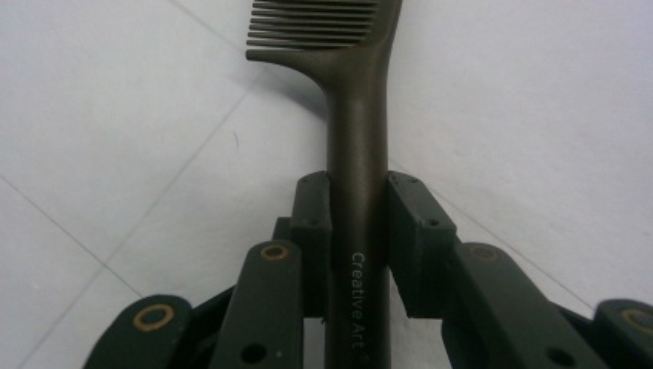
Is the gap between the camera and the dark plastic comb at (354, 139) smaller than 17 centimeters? Yes.
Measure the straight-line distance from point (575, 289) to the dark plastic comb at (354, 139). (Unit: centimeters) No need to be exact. 9
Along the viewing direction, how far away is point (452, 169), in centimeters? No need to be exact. 12
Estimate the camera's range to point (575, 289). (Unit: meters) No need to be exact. 0.11
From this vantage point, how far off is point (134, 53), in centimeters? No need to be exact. 13
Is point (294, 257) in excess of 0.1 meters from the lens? No.
